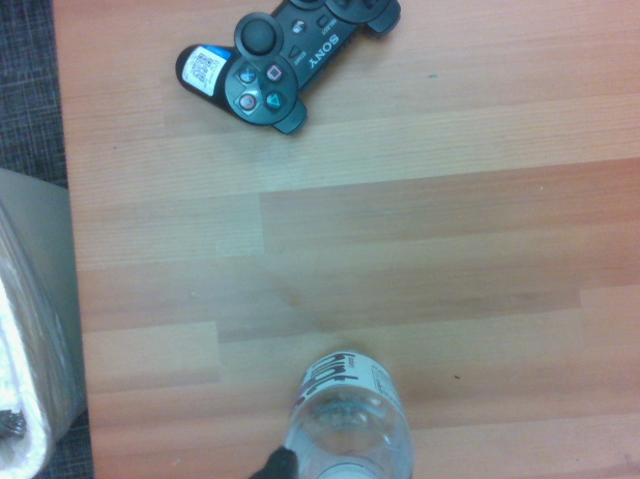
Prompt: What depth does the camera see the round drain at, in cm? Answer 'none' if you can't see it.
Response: none

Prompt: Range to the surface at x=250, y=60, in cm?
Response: About 39.3 cm from the camera.

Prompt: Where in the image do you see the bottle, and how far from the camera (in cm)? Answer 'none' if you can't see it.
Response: x=348, y=427, 28.7 cm

